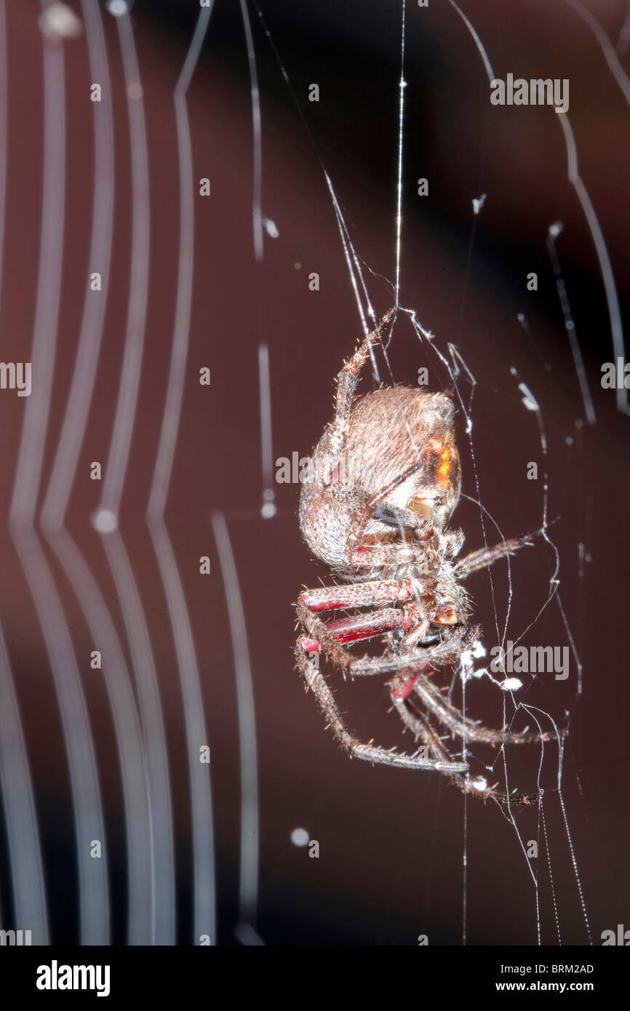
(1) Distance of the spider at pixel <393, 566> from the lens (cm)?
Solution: 6.5 centimetres
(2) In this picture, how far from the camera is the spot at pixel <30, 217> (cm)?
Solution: 6.9 centimetres
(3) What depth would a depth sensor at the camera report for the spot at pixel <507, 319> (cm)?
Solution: 7.0 centimetres
